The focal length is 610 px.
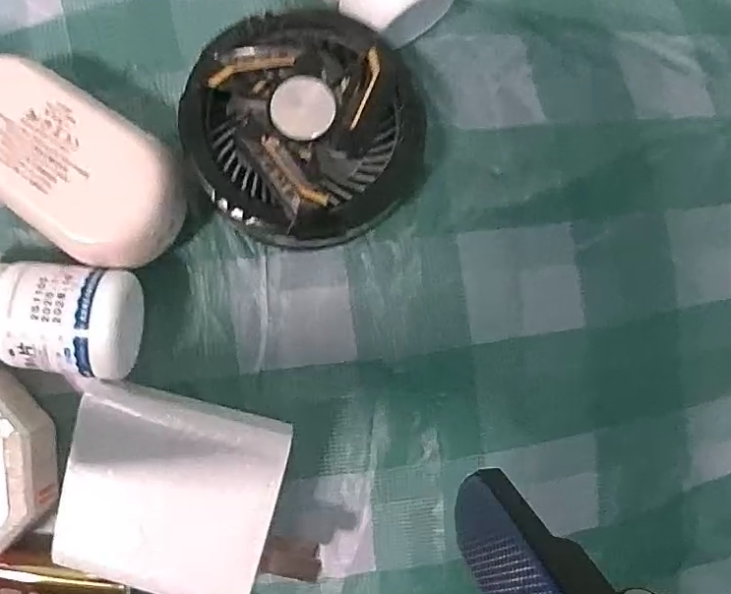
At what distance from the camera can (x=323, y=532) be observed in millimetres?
157

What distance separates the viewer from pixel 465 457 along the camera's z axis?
0.163 m

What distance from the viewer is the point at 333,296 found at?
160mm

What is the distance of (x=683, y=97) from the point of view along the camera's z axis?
0.176 metres

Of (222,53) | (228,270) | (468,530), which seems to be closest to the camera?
(468,530)

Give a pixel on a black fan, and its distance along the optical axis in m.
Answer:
[302,124], 0.133 m

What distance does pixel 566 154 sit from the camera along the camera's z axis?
0.556 feet

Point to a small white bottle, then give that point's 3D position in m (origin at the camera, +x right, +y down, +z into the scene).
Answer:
(46, 321), at (-0.072, 0.005, 0.125)

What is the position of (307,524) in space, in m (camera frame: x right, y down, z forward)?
(-0.014, 0.062, 0.157)

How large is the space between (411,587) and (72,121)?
0.154m

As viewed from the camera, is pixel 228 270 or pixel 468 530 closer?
pixel 468 530

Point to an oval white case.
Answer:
(56, 163)

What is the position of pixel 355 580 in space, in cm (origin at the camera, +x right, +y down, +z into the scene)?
(0.0, 7.9, 15.8)

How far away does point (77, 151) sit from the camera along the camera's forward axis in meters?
0.128

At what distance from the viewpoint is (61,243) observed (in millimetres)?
130

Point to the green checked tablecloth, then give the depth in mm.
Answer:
(637, 311), 170 mm

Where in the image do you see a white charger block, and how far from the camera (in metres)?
[174,498], 0.128 metres

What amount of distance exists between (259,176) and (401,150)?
1.33 inches

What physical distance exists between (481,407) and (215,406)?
0.237ft

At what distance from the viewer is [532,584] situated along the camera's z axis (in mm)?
85

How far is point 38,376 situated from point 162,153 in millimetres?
72

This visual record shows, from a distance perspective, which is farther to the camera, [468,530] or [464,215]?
[464,215]
